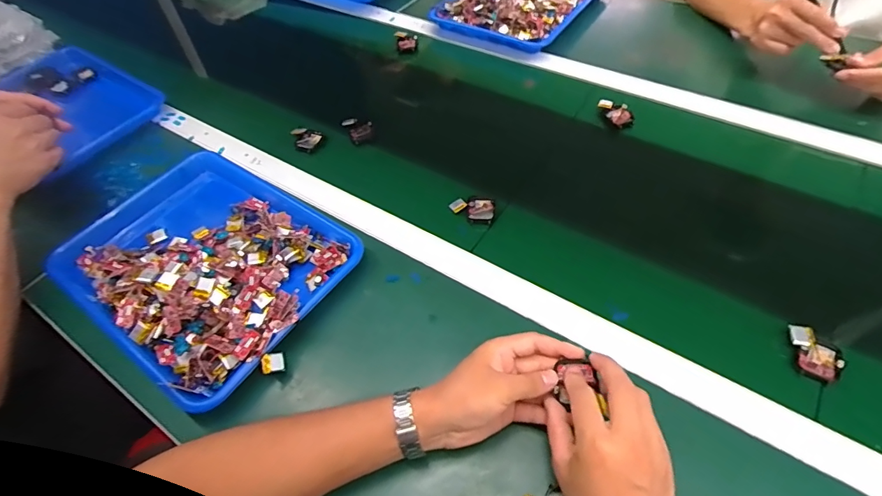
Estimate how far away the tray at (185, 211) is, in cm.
56.5
